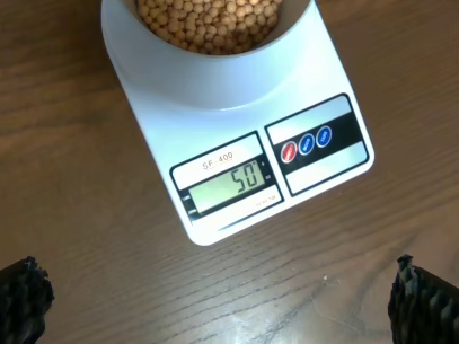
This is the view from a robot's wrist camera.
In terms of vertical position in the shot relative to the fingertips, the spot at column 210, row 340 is further down.
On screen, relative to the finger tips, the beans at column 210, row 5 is higher.
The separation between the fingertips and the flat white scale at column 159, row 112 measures 17.1 cm.
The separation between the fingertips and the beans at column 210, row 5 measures 18.3 cm.
